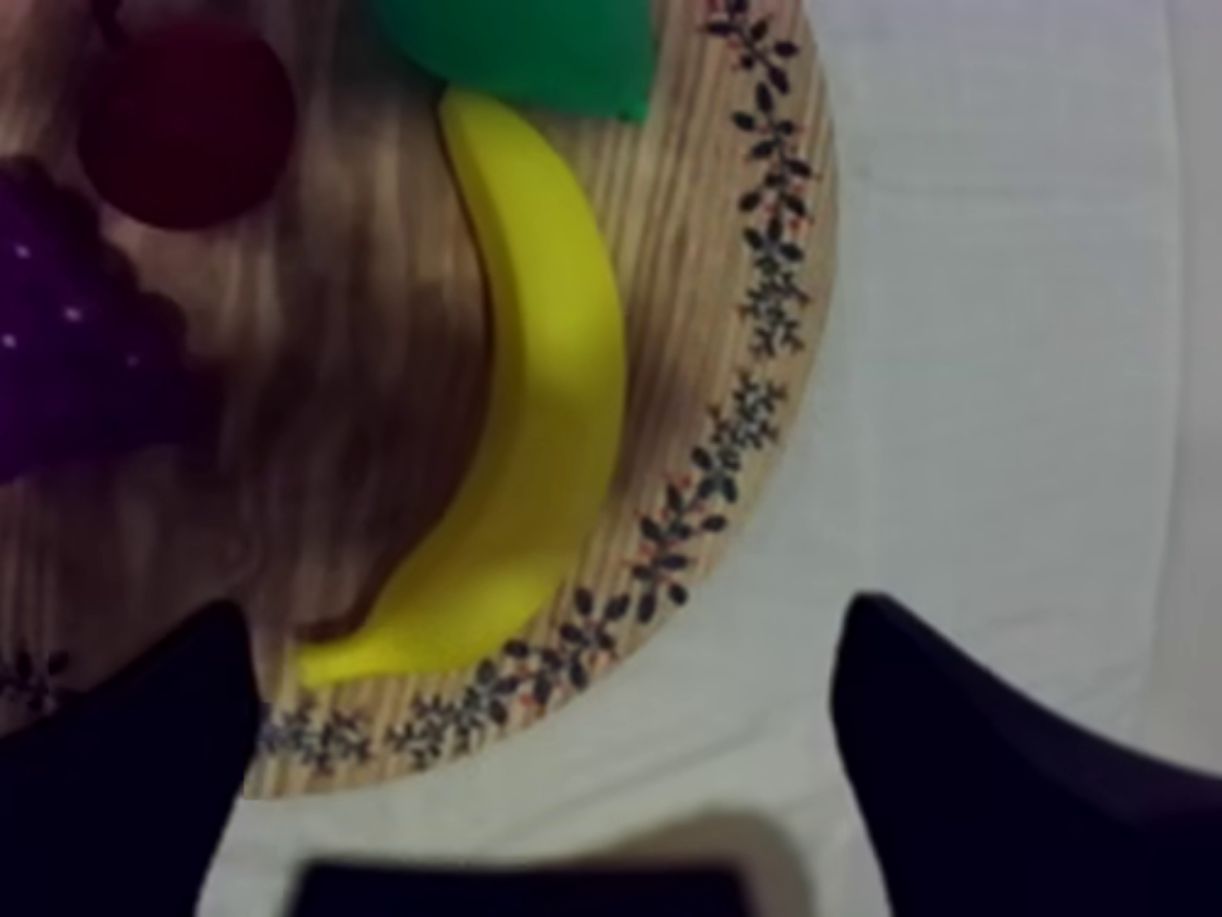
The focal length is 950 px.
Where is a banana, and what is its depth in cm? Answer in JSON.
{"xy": [491, 562], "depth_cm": 21.6}
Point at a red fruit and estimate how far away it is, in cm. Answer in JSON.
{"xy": [189, 118], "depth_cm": 16.5}
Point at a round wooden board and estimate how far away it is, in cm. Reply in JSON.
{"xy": [6, 586], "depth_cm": 19.8}
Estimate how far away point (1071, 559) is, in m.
0.352
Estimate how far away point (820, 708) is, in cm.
31.1
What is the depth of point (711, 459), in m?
0.258
